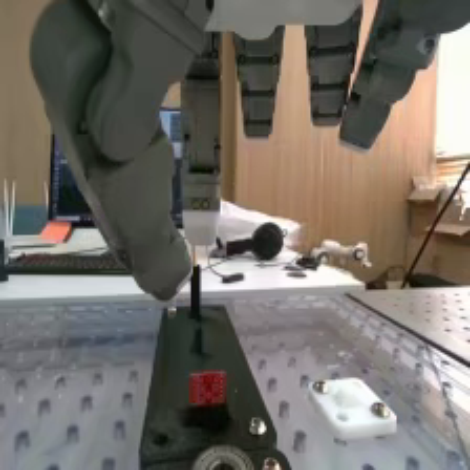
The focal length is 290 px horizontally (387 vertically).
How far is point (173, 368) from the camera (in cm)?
20.6
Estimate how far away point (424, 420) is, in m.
0.17
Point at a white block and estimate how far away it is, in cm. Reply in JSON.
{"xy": [355, 410], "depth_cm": 17.1}
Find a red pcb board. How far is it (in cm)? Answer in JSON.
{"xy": [208, 389], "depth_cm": 16.1}
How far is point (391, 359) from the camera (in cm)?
24.5
